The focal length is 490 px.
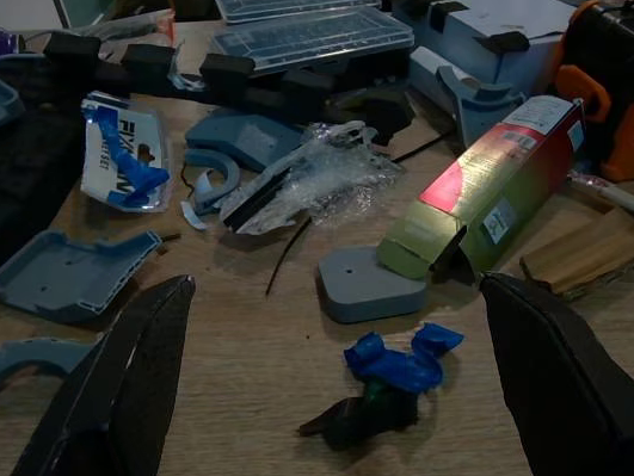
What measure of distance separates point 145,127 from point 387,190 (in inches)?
6.65

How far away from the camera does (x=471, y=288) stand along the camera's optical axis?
240mm

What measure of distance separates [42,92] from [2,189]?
0.356 ft

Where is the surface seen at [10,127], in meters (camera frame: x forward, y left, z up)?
(0.296, 0.194, 0.070)

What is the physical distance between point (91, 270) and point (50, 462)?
0.201 m

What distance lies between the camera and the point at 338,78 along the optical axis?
1.219 ft

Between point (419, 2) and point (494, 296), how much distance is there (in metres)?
0.396

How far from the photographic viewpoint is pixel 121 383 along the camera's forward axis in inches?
2.72

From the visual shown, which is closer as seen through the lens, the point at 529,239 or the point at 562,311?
the point at 562,311

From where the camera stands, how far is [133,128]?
31.7cm

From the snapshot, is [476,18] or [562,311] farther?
[476,18]

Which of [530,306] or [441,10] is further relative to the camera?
[441,10]

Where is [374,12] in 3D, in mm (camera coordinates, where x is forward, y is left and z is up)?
(427, -51, 202)

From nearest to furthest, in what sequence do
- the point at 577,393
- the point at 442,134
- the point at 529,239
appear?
1. the point at 577,393
2. the point at 529,239
3. the point at 442,134

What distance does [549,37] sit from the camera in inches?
13.95

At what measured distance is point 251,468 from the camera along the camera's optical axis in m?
0.176

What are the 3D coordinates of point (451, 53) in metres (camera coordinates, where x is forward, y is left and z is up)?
(0.388, -0.108, 0.149)

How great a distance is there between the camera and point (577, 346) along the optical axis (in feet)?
0.252

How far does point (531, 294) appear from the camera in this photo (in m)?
0.092

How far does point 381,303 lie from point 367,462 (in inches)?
2.68

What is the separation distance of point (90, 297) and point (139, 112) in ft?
0.521

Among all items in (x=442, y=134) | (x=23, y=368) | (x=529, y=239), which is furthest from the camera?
(x=442, y=134)

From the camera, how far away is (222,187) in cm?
28.9
